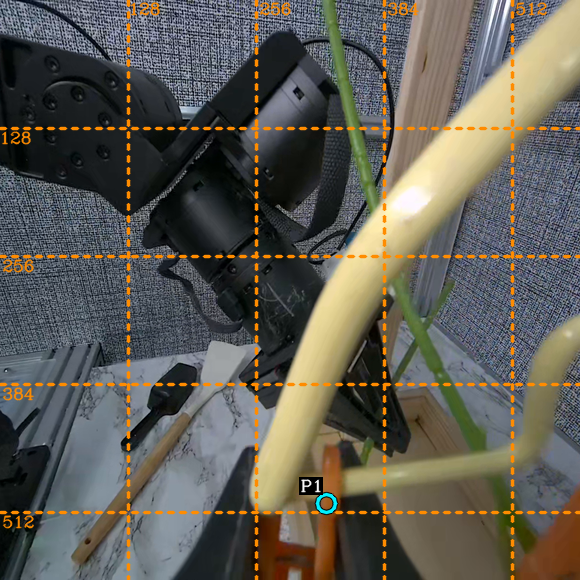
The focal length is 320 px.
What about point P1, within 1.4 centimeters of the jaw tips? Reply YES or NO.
NO
